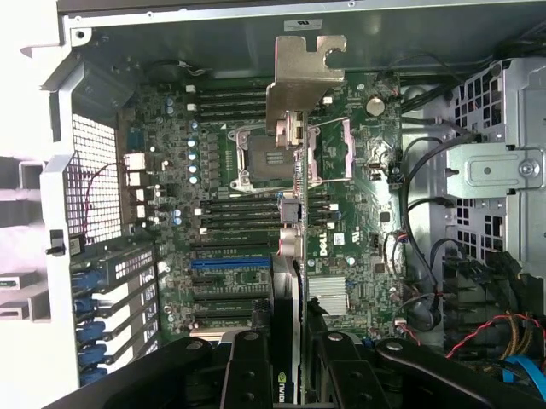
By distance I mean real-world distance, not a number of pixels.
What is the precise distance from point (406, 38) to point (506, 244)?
0.203m

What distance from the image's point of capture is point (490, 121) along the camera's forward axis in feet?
1.030

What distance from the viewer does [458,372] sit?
8.5cm

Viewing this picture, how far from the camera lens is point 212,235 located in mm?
383

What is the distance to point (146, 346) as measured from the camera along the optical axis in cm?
35.1

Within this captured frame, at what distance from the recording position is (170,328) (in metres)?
0.392

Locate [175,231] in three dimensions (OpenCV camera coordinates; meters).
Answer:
(-0.111, 0.026, 0.385)

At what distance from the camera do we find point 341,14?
233 millimetres

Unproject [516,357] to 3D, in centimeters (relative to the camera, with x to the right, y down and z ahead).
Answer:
(19.6, 12.0, 26.7)

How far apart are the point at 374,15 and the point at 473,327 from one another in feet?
0.923

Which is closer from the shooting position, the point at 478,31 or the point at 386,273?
the point at 478,31

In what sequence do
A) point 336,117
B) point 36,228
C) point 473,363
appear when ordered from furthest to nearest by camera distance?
point 36,228, point 336,117, point 473,363

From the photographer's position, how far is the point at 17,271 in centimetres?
40.6

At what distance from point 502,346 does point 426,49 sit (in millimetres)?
287

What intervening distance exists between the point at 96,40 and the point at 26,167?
0.653ft

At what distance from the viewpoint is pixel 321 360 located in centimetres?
9.7

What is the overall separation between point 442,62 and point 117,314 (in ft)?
1.325

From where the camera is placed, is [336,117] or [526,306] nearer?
[526,306]

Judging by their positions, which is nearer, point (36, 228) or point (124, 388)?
point (124, 388)

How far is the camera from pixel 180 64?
330 millimetres

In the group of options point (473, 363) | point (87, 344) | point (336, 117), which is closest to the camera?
point (87, 344)

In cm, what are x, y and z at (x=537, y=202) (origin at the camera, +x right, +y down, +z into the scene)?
(23.4, -0.5, 29.3)

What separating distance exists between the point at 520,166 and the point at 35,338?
1.851ft
